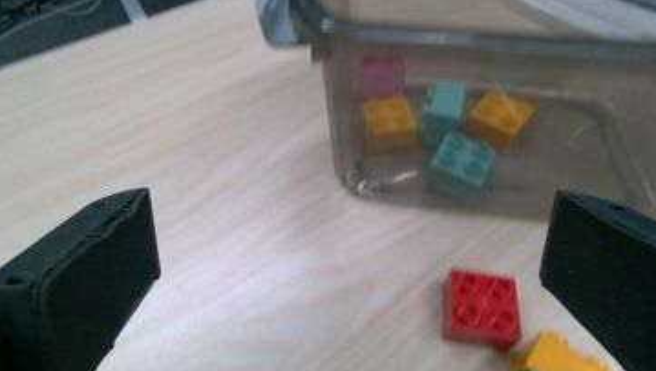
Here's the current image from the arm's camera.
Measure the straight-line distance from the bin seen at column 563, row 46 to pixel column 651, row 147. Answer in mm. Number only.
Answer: 80
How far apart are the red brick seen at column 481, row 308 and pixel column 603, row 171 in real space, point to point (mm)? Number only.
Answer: 89
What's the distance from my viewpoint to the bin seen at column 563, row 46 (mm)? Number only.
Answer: 137
